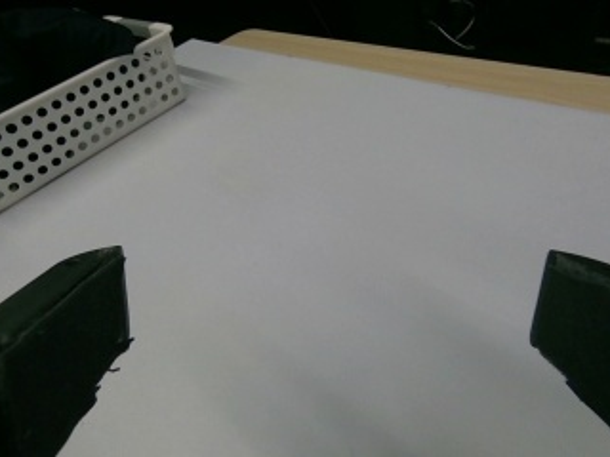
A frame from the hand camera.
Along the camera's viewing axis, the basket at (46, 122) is 0.35 meters out.
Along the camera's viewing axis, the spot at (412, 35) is 1.41 meters out.
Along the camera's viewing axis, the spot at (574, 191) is 0.26 meters out.
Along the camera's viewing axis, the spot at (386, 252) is 0.25 meters out.
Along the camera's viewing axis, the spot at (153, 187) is 0.34 meters out.
